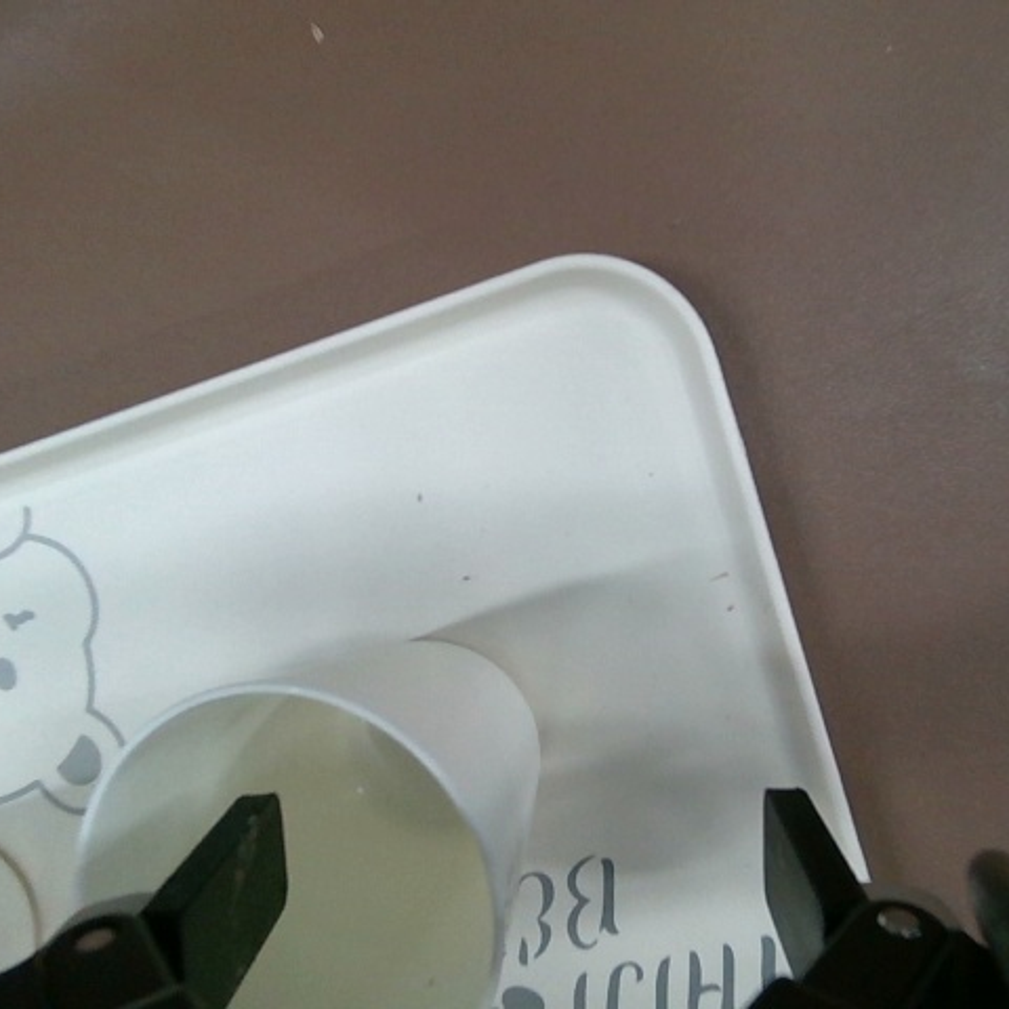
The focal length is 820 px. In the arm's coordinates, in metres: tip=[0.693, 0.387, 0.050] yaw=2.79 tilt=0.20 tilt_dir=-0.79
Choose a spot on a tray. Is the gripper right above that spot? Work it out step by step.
Tray: pixel (499, 467)
Where the gripper would land: (523, 804)
Error right in the image ≈ -0.017 m
Error up in the image ≈ 0.068 m
Image right, in the arm's axes = (cos(yaw), sin(yaw)) = (cos(2.79), sin(2.79)) = (-0.939, 0.344)
Image up, in the arm's axes = (-sin(yaw), cos(yaw)) = (-0.344, -0.939)
Move = error right × image right + error up × image up = -0.017 × (-0.939, 0.344) + 0.068 × (-0.344, -0.939) = (-0.007, -0.070) m
Target = tip + move = (0.693, 0.387) + (-0.007, -0.070) = (0.686, 0.317) m
Length of the move = √((-0.007)² + (-0.070)²) = 0.070 m
Lined up (within 0.02 m)? 0.070 ≥ 0.02, so no
